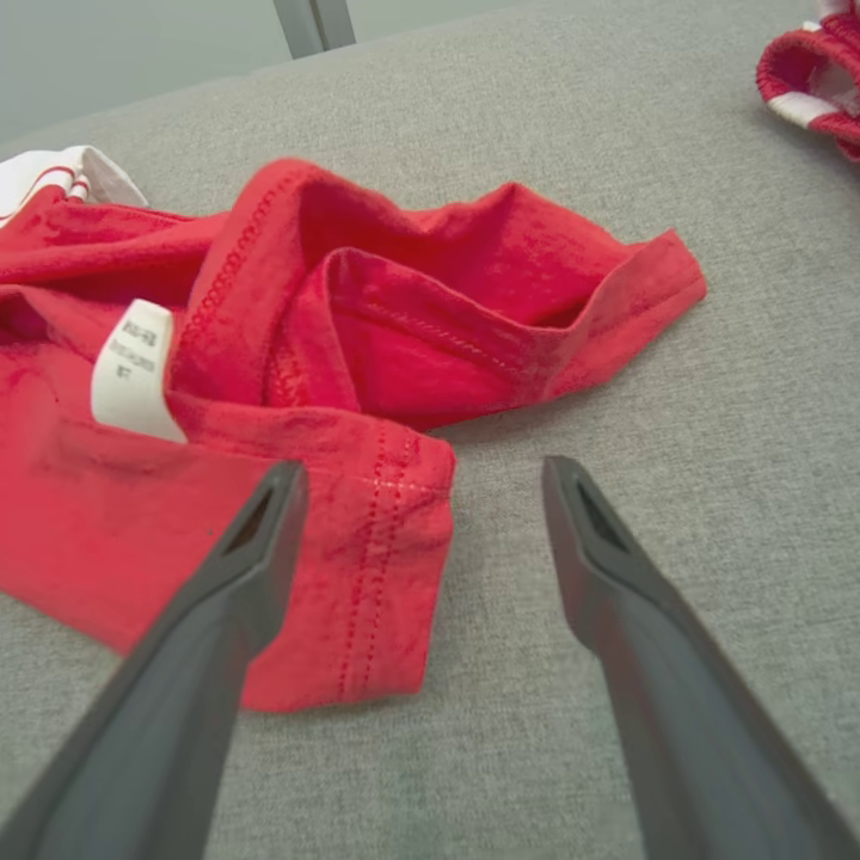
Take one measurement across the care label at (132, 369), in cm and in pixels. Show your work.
True span ≈ 2.7 cm
Edges: (126, 311), (139, 433)
Span in pixels = √((139 - 126)² + (433 - 311)²) = 123 px
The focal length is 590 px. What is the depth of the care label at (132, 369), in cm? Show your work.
Distance = focal length × true span / span in pixels = 590 × 2.7 / 123 = 13.0 cm
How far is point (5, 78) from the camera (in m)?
0.653
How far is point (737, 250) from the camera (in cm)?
19.2
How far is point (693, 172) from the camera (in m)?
0.218
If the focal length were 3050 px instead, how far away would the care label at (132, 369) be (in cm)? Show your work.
Distance = focal length × true span / span in pixels = 3050 × 2.7 / 123 = 67.0 cm
